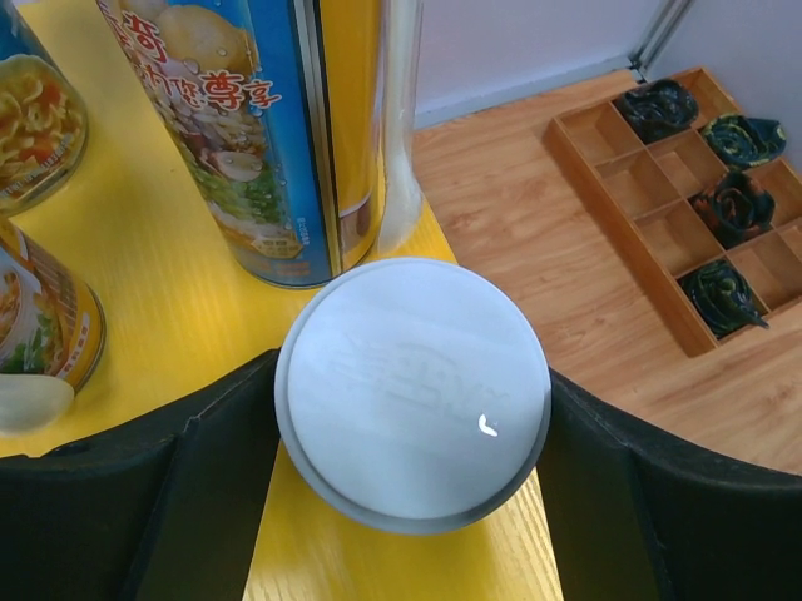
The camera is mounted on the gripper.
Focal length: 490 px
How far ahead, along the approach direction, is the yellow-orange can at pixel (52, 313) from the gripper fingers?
1.1cm
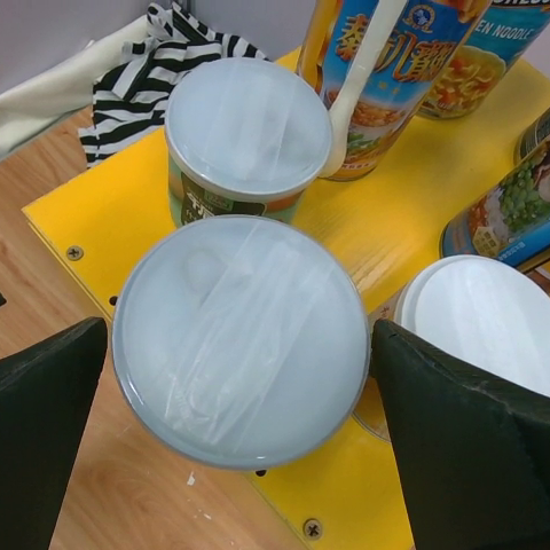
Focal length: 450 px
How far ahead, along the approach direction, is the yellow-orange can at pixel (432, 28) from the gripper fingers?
9.5cm
